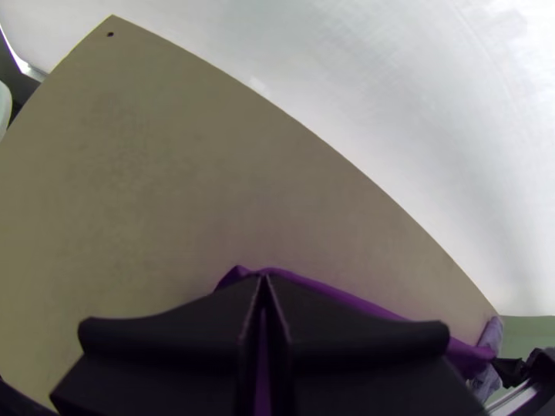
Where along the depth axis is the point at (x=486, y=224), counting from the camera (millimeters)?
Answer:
334 millimeters from the camera.
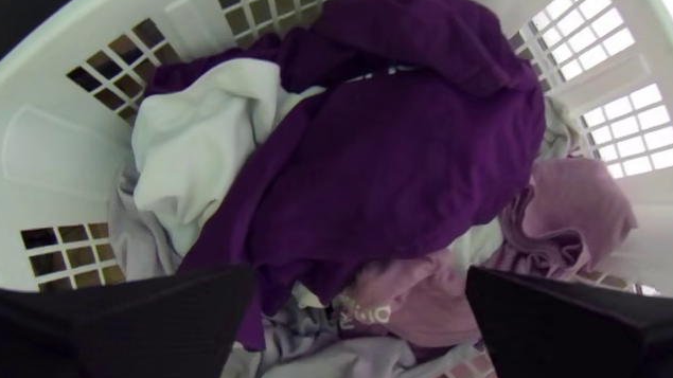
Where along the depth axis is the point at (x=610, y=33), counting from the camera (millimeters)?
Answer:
244 millimeters from the camera.
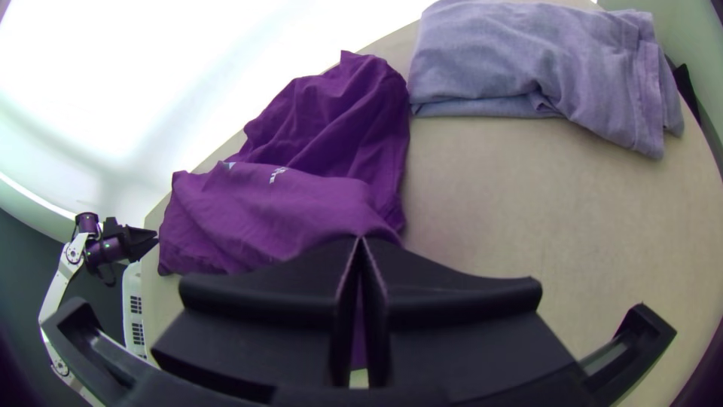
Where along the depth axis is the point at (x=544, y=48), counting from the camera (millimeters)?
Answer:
173 millimeters from the camera.
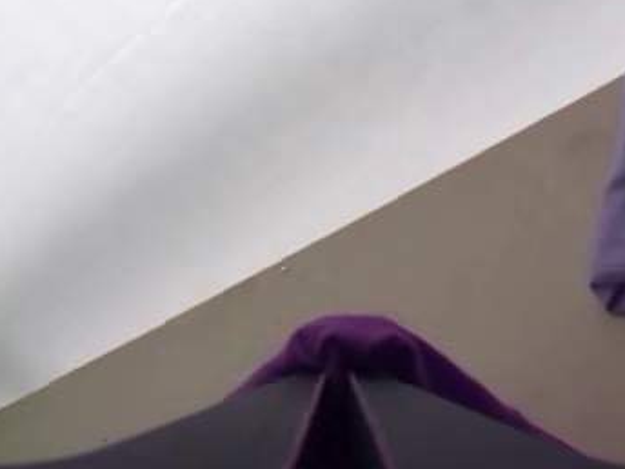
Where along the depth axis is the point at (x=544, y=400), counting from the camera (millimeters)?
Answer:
300 millimeters from the camera.
